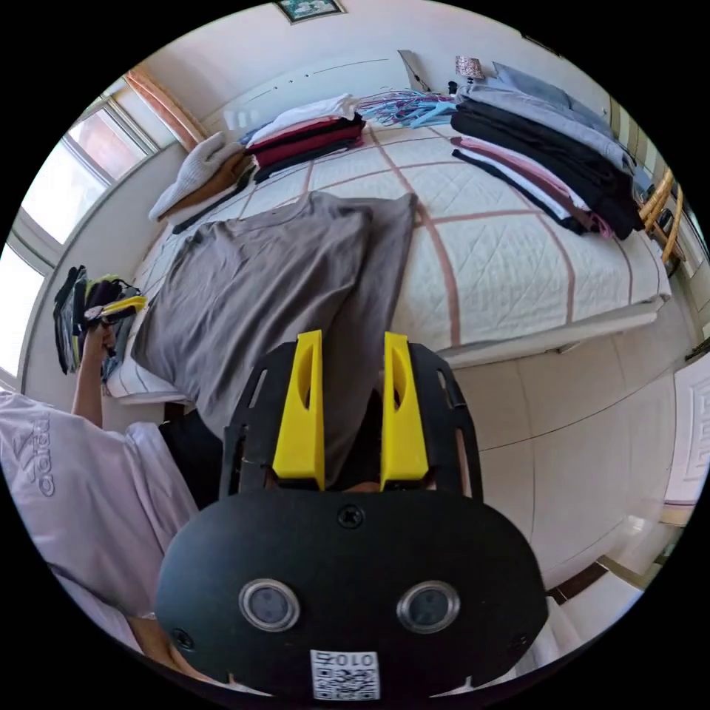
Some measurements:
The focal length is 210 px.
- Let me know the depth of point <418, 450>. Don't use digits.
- seven centimetres
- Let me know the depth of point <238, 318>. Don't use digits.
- twenty-six centimetres
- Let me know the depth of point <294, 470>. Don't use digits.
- six centimetres
